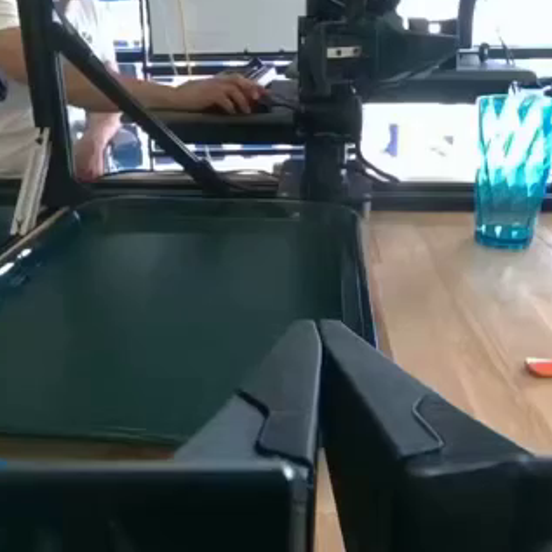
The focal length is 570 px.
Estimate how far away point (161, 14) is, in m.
3.172
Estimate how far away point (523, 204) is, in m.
0.607
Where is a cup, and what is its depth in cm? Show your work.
Position in the image: (523, 117)
Edges: (485, 245), (527, 92)
Apparent size = sqrt((527 - 485)^2 + (245 - 92)^2) = 159 px
Actual size: about 17.0 cm
Depth = focal length * actual size / apparent size = 570 * 17.0 / 159 = 60.9 cm
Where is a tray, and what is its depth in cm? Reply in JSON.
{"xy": [96, 342], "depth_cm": 44.8}
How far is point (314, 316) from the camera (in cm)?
48.5
